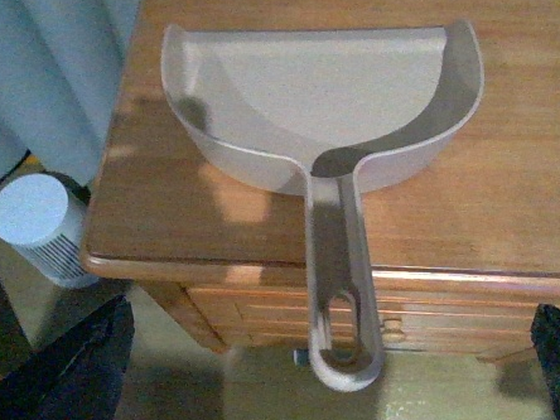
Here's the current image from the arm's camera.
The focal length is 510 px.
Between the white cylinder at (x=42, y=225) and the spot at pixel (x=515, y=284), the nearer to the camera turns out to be the spot at pixel (x=515, y=284).
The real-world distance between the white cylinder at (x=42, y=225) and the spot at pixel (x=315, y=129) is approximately 0.465 m.
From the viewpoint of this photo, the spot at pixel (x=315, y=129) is 0.373 m away.
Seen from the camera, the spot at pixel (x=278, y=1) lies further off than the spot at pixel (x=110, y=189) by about 0.080 m.
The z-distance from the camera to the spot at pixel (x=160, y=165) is 0.357 m.
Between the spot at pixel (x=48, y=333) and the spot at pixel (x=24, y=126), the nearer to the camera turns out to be the spot at pixel (x=24, y=126).
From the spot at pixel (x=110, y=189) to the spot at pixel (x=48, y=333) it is 0.539 m.
